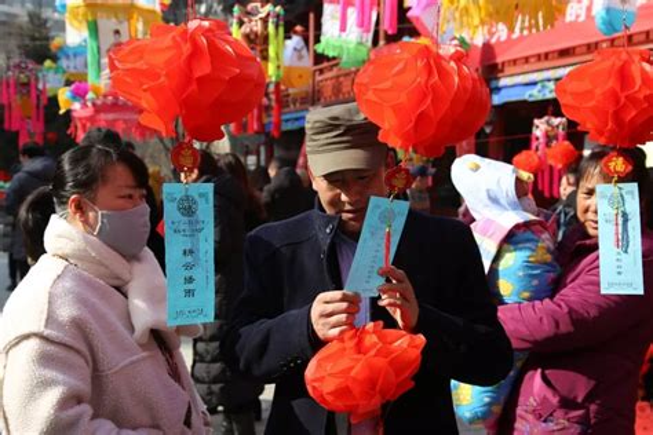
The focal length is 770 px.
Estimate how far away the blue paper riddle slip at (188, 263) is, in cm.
158.5
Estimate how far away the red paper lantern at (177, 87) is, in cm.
156.2
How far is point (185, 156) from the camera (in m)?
1.625
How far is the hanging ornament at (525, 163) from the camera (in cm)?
685.5
